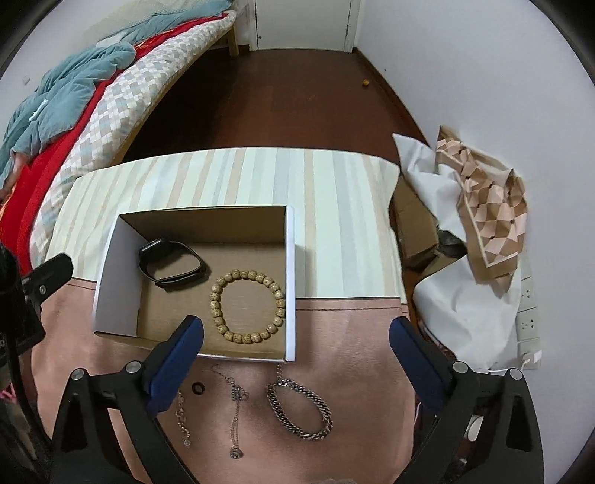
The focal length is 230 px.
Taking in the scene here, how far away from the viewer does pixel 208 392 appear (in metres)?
0.187

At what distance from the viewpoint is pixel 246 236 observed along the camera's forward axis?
23.3 cm

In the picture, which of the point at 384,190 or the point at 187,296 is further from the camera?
the point at 384,190

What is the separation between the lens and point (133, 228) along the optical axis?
8.02 inches

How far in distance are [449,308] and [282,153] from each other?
56.9 cm

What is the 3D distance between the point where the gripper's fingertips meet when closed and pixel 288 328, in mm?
24

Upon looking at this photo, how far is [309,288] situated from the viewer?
0.762 feet

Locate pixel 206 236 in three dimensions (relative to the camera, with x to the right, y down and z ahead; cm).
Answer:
(-9.4, -1.7, 22.9)

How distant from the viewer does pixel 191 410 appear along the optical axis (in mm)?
178

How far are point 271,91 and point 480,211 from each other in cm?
124.6

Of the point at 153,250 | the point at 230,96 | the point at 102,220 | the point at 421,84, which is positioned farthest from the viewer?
the point at 230,96

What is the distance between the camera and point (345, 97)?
3.668ft

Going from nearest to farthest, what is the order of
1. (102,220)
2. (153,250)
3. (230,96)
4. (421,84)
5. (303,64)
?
(153,250) → (102,220) → (421,84) → (230,96) → (303,64)

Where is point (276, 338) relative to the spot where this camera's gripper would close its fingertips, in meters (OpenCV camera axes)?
(-0.019, 0.046, 0.081)

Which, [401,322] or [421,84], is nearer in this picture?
[401,322]

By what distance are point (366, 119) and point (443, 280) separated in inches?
36.72

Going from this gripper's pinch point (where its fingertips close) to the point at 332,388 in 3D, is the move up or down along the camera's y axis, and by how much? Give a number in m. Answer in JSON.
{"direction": "down", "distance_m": 0.096}

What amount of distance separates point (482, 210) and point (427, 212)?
183 mm

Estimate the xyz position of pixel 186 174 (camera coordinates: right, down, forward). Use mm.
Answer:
(-155, -111, 286)

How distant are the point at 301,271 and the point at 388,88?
1.511 meters

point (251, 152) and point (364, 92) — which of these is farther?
point (364, 92)

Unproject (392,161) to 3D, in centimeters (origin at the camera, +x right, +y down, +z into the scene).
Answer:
(43.9, -41.7, 92.0)

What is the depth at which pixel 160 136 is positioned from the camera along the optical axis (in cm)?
95.1

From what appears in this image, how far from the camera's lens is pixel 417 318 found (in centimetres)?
64.1

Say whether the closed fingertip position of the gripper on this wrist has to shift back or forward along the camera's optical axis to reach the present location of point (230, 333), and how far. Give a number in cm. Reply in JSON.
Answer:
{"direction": "forward", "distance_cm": 8.0}

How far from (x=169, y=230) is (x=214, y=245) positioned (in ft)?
0.179

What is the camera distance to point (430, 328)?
1.765 ft
